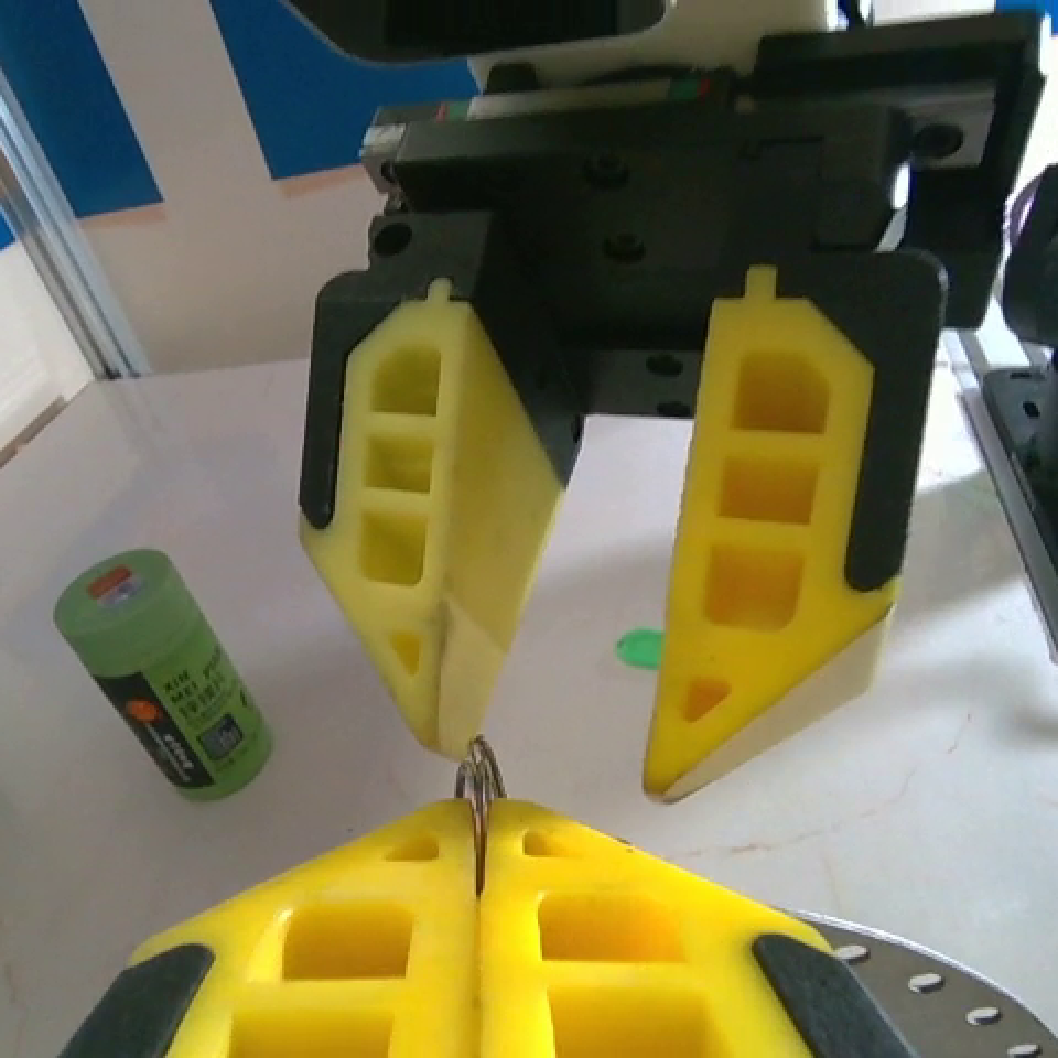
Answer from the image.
width of the green cylinder near <131, 622> in scene: 4.6 centimetres
the green cylinder near <131, 622> maximum length: 11.4 centimetres
